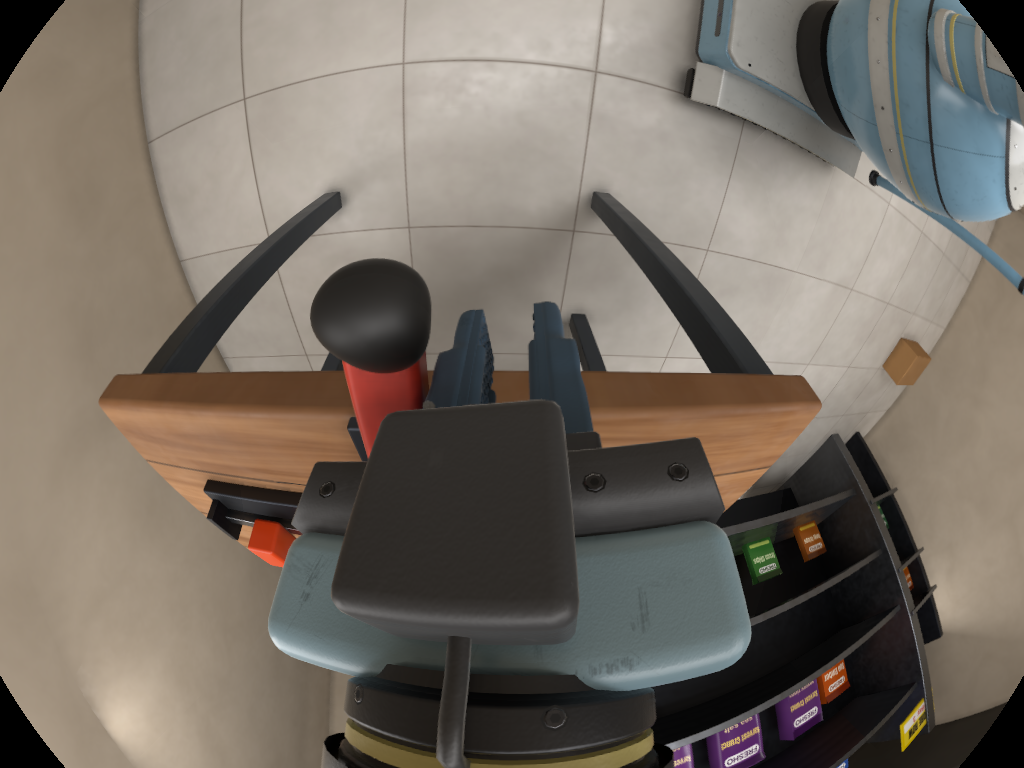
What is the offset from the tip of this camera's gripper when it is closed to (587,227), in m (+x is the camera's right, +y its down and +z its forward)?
(0.209, -0.411, 0.748)

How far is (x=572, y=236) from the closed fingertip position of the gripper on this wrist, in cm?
87.6

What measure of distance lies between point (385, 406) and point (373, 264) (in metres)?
0.048

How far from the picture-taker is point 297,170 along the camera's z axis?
2.311ft

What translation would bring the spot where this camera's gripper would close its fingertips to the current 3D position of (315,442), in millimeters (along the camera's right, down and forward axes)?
(-155, 69, 92)

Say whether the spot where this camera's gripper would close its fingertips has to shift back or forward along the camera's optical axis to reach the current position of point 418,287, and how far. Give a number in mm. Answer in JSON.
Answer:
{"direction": "back", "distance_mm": 66}

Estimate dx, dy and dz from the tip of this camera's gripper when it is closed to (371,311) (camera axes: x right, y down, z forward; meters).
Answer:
(-0.035, 0.005, -0.074)

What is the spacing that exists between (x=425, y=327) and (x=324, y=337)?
0.028 metres

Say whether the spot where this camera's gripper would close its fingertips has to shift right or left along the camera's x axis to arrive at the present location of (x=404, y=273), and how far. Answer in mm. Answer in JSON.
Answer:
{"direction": "left", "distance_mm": 29}

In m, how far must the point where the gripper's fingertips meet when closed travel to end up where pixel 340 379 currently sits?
0.163

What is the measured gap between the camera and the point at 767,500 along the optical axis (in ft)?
7.281

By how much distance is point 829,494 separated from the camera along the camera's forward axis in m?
1.849

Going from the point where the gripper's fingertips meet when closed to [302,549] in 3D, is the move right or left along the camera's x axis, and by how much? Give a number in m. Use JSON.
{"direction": "left", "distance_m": 0.045}

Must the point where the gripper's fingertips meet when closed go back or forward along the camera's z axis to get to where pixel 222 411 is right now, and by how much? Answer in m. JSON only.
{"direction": "forward", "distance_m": 0.064}

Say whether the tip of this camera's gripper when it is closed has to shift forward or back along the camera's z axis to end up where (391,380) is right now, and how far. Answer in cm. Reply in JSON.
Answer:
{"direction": "back", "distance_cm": 4.9}

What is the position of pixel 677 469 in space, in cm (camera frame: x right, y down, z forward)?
(3.4, 1.8, 6.6)

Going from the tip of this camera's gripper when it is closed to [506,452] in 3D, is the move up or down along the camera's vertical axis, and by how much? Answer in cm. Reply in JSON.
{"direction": "down", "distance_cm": 3.3}

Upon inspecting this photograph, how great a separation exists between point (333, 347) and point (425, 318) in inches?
1.05

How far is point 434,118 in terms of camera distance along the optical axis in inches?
26.38

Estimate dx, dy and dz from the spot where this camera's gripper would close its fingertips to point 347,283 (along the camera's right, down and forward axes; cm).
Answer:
(-4.3, -0.3, -7.4)
